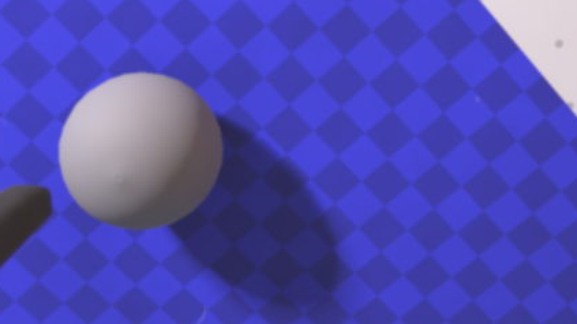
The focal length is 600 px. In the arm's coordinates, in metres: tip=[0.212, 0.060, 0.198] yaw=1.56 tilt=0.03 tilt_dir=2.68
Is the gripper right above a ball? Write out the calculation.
Ball: at (141, 151)
Going straight down, the gripper lands at: (317, 71)
Gap right in the image ≈ -0.056 m
Gap up in the image ≈ -0.017 m
Image right, in the arm's axes = (cos(yaw), sin(yaw)) = (cos(1.56), sin(1.56)) = (0.011, 1.000)
Image up, in the arm's axes = (-sin(yaw), cos(yaw)) = (-1.000, 0.011)
Move = gap right * image right + gap up * image up = -0.056 * (0.011, 1.000) + (-0.017) * (-1.000, 0.011) = (0.016, -0.056) m
New position = tip + move = (0.212, 0.060) + (0.016, -0.056) = (0.228, 0.004) m
Length of the move = sqrt(0.016^2 + (-0.056)^2) = 0.058 m
Lined up (within 0.02 m)? 0.058 >= 0.02, so no
